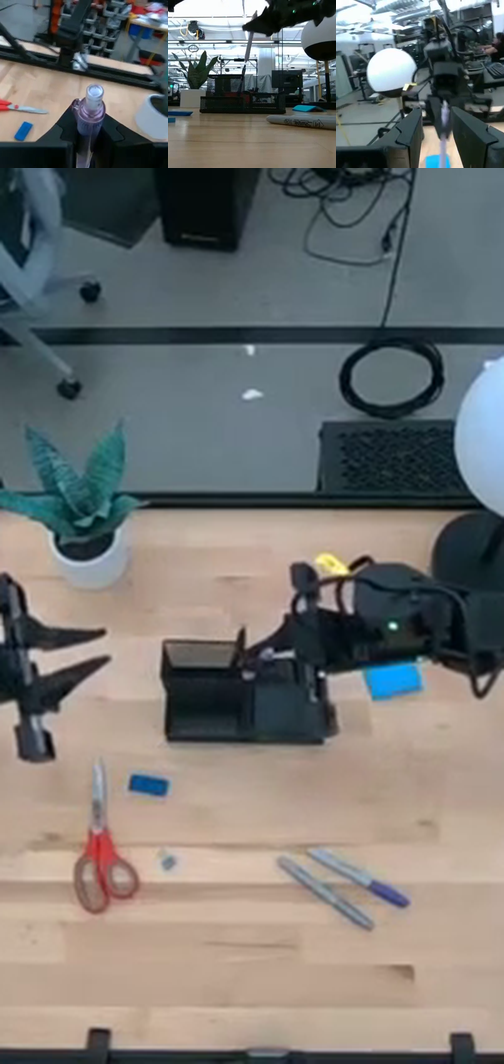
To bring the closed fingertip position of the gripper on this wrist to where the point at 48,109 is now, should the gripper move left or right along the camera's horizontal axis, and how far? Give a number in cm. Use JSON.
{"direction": "left", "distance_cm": 9.1}

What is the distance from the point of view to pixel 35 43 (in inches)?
25.87

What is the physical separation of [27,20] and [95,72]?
327.3cm

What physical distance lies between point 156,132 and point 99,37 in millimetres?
1836

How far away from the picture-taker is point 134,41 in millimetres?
2432

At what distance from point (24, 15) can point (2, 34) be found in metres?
3.52

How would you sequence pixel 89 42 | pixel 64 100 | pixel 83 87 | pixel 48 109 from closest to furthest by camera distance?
pixel 48 109 < pixel 64 100 < pixel 83 87 < pixel 89 42

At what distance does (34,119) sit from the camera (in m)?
0.35

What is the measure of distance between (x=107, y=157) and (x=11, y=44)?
1.657 feet

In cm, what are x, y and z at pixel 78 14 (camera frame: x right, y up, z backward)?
(-1.8, 21.5, -46.8)

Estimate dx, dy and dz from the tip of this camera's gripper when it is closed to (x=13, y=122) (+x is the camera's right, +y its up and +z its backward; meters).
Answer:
(-0.158, -0.070, -0.215)

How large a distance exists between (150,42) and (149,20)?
177.5cm

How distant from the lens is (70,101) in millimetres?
428

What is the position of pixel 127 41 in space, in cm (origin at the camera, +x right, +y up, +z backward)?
(87.2, 87.8, -320.7)

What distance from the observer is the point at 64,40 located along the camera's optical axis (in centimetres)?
45.7

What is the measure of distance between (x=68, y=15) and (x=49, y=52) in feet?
4.83

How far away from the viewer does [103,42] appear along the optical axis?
6.923ft

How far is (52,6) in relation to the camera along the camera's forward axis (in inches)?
85.75

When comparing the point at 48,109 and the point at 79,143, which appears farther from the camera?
the point at 48,109

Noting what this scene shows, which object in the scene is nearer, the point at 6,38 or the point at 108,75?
the point at 6,38

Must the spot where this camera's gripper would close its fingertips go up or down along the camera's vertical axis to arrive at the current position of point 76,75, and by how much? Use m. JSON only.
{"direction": "up", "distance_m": 0.050}

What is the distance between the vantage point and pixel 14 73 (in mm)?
462

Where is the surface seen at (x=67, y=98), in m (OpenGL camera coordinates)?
(-0.048, -0.043, -0.434)

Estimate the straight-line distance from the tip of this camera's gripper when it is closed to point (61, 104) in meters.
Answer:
0.31

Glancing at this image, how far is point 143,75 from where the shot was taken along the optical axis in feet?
1.99

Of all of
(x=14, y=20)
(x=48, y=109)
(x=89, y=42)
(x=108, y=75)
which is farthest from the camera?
(x=14, y=20)

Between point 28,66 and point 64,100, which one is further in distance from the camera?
point 28,66
